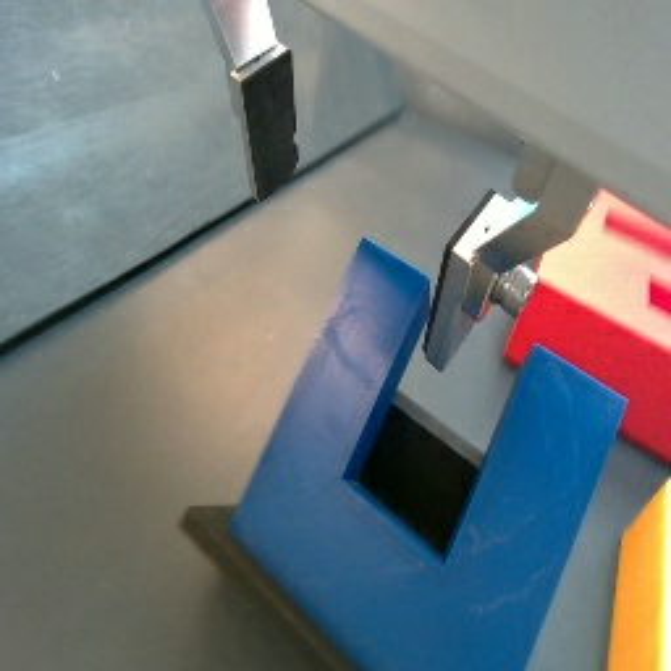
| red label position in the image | No red label in view |
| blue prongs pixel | (x=530, y=473) |
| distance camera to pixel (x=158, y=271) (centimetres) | 29 |
